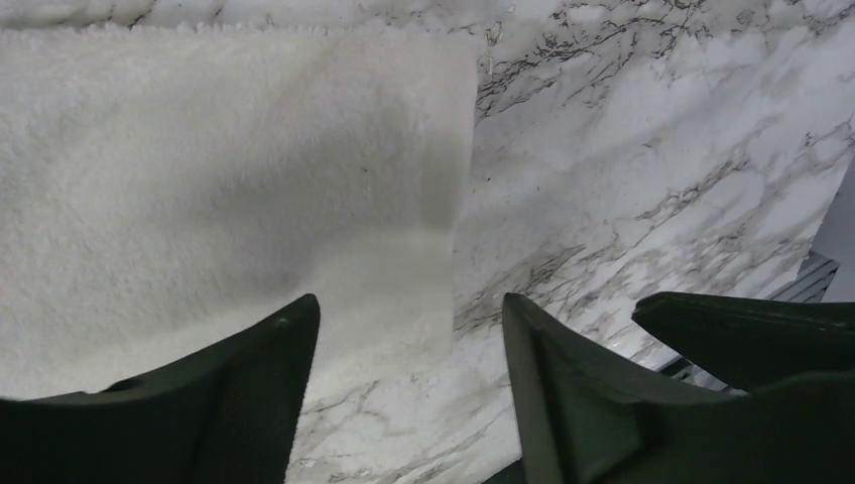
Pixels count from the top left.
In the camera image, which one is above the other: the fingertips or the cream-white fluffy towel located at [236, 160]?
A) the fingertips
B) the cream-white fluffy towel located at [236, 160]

B) the cream-white fluffy towel located at [236, 160]

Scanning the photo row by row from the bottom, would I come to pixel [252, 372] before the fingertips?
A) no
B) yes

B) yes

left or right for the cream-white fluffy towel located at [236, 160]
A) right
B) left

B) left

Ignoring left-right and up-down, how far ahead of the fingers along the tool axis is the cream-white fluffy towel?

3 cm

